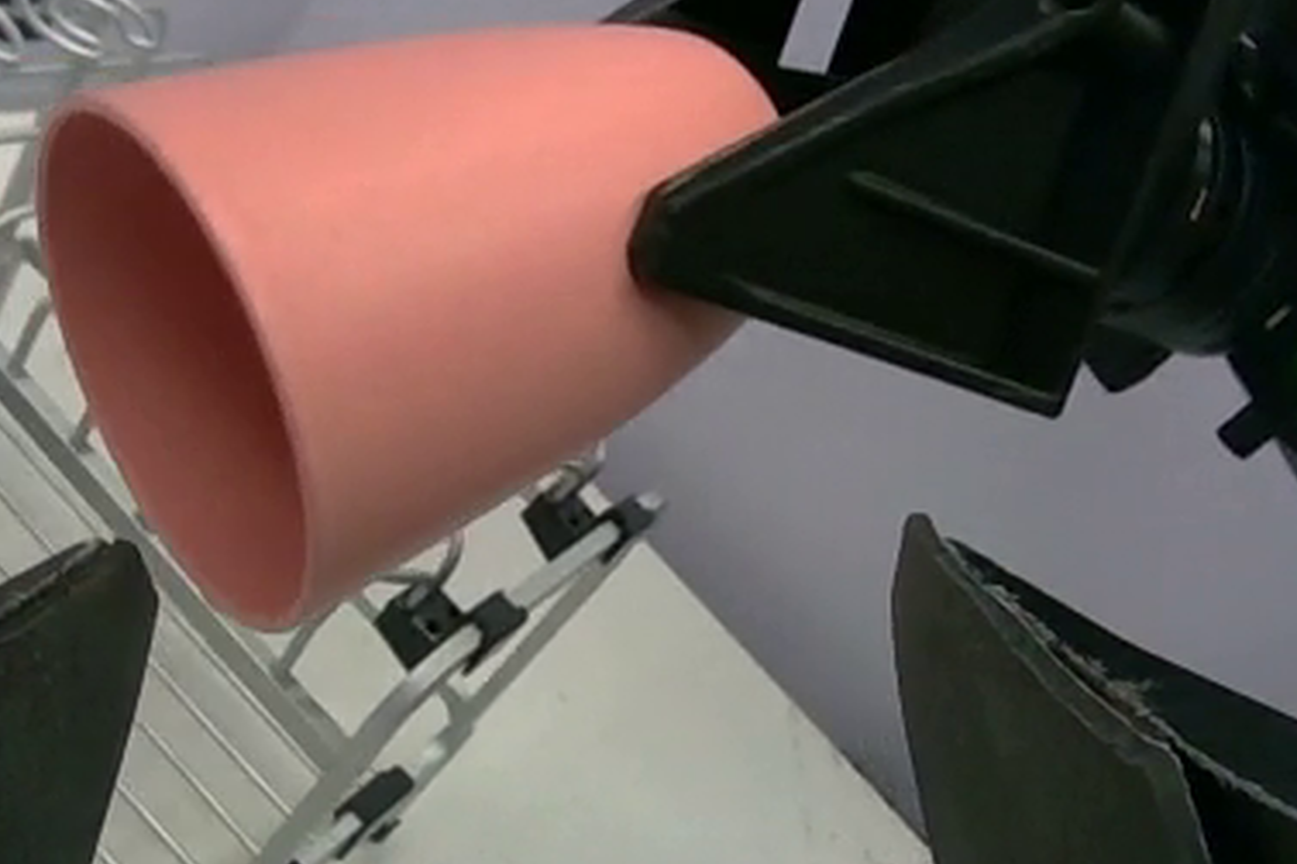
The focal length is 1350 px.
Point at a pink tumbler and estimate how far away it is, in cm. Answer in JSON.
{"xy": [345, 301], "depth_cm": 15.8}
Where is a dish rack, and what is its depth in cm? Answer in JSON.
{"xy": [201, 827], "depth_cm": 54.5}
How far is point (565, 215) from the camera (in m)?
0.18
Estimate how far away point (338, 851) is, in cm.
49.1
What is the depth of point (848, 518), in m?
0.86
